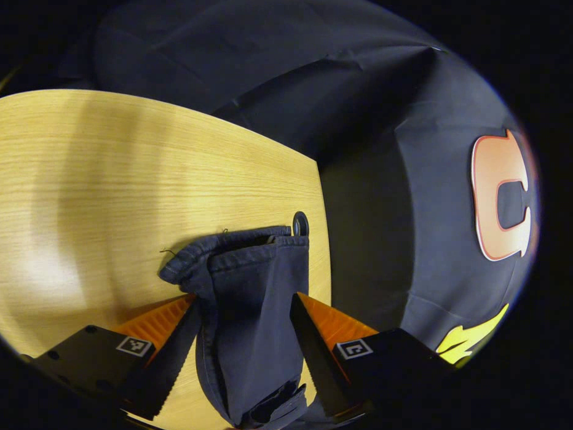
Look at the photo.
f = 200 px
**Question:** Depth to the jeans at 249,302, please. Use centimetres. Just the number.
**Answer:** 16.4

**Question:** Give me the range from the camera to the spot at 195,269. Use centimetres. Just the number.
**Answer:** 13.5

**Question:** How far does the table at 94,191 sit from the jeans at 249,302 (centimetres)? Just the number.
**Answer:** 16.7

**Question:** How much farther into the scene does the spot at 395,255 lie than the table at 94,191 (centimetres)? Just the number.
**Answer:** 25.2

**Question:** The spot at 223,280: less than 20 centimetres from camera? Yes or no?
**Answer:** Yes

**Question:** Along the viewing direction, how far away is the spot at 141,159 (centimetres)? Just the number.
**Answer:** 11.6

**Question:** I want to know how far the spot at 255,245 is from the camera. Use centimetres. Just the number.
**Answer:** 20.5

